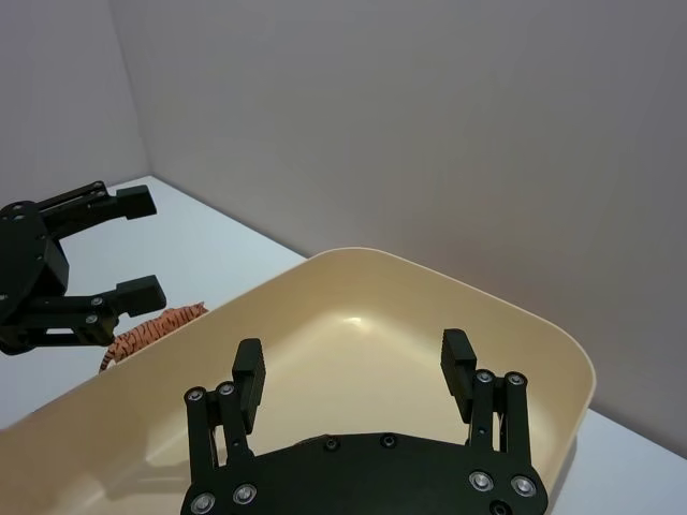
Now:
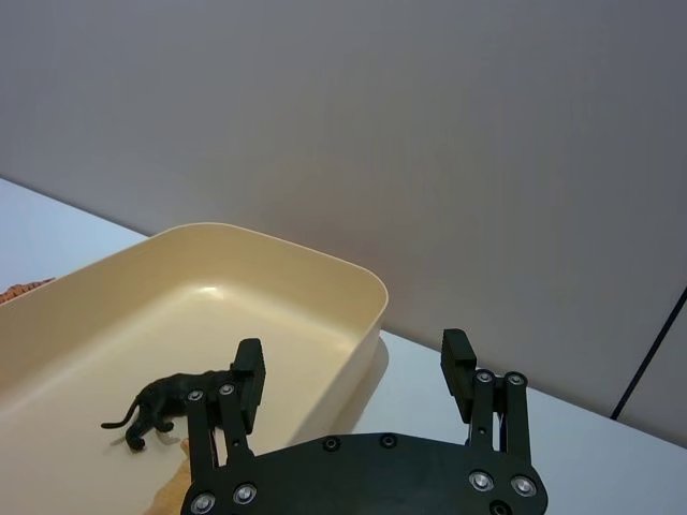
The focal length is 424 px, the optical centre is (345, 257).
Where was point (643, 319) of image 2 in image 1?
out of view
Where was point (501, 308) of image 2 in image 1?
out of view
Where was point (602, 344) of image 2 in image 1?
out of view
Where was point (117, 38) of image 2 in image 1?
[277, 44]
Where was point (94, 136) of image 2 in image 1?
[247, 146]
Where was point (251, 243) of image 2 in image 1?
[407, 275]
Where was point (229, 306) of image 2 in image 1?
[376, 343]
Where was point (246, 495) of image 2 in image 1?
on the gripper
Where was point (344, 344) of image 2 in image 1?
hidden
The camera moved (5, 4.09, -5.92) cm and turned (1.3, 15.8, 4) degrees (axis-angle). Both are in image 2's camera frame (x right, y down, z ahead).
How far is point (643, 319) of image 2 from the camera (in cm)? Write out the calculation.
Match in image 1: out of view, so can't triangulate
Depth by eye ≈ 34.6 cm
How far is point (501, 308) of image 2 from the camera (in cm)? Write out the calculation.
Match in image 1: out of view, so can't triangulate
Depth by eye ≈ 39.6 cm
